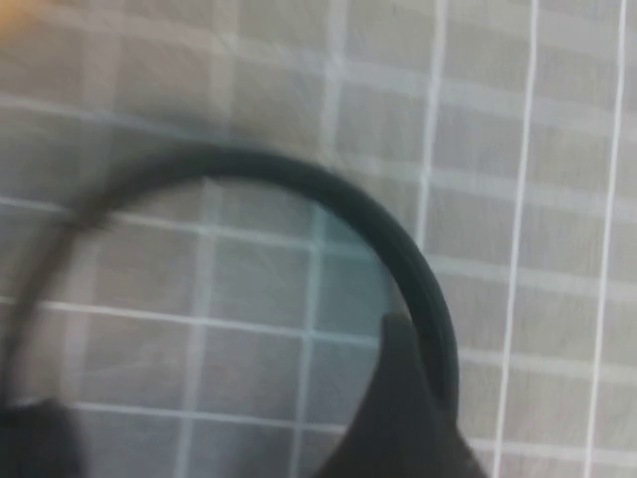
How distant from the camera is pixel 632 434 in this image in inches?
12.52

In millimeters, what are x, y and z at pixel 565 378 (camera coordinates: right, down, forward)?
(132, 69, 315)

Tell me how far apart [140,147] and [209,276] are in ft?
0.226

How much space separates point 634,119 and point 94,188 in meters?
0.288

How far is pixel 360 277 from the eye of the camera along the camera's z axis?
302 mm

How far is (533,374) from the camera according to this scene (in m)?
0.312

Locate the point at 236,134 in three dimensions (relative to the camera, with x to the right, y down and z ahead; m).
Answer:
(-0.036, -0.054, 0.294)

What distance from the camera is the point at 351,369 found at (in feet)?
0.973

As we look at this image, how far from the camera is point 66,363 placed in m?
0.273

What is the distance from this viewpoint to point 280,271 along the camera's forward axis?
294 millimetres

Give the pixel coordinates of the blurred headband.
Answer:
(398,250)

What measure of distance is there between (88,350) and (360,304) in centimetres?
13.0

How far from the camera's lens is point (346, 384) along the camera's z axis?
29.6 cm

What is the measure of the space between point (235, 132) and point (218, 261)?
2.49 inches

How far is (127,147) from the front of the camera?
284mm
